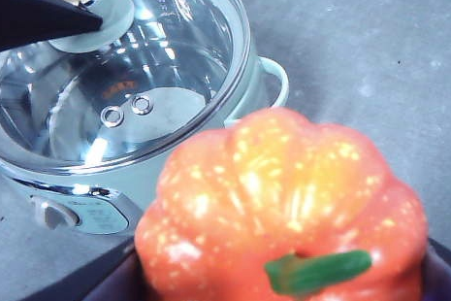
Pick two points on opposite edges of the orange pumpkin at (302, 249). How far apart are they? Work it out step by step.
True size: about 6.7 cm
Edge pixels: (137, 251), (425, 249)
Size in the image = sqrt((425 - 137)^2 + (251 - 249)^2) = 288 px
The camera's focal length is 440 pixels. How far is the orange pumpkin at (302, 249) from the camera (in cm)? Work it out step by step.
Distance from the camera = focal length * true size / size in the image = 440 * 6.7 / 288 = 10.2 cm
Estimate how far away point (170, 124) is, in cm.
46.7
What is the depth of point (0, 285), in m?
0.41
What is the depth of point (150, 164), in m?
0.32
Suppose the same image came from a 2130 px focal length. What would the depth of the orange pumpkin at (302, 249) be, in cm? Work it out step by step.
Distance from the camera = focal length * true size / size in the image = 2130 * 6.7 / 288 = 49.6 cm
